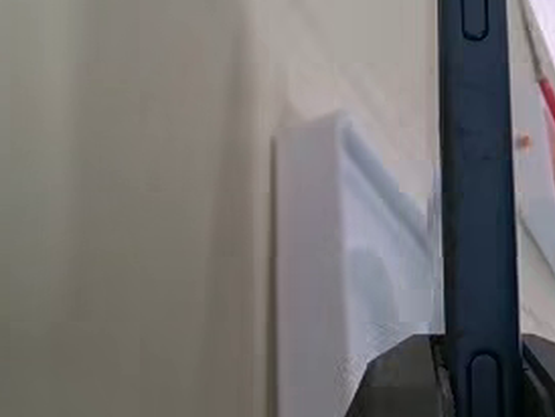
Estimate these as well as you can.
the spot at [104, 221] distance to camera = 16.5 cm
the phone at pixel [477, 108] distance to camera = 9.1 cm
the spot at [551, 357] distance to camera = 8.2 cm
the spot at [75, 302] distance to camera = 15.2 cm
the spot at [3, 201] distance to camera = 14.4 cm
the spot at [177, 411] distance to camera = 17.0 cm
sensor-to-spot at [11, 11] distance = 15.8 cm
